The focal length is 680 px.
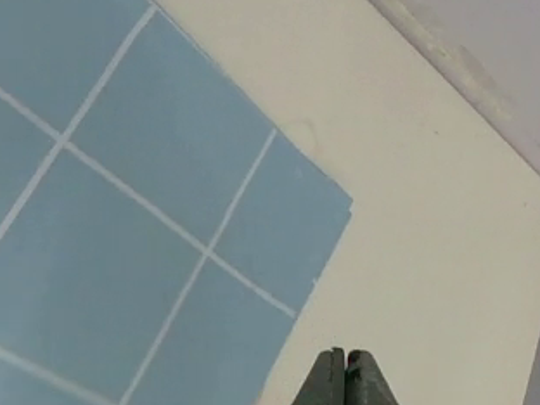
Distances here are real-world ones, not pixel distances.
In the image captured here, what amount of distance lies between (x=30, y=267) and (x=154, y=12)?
12.1cm

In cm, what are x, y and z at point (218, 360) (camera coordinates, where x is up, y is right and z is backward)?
(-7.8, -2.5, -33.0)

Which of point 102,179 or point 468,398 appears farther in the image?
point 468,398

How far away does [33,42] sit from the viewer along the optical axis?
0.908 feet

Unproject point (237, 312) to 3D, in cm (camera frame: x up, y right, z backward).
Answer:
(-5.5, -1.5, -33.7)

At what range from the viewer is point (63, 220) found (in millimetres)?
283

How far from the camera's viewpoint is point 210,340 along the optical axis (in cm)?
32.6

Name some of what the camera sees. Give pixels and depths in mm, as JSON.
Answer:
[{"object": "cloth", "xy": [11, 196], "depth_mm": 270}]

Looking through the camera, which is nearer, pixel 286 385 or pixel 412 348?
pixel 286 385

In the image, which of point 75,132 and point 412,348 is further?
point 412,348

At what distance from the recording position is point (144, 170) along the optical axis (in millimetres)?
306

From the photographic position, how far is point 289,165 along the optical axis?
0.358 m

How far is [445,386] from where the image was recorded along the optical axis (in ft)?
1.476

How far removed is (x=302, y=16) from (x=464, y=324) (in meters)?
0.239

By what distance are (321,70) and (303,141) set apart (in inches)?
1.60

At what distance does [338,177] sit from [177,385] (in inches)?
5.69

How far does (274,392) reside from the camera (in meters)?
0.351

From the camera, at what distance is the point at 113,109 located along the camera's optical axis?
0.297m
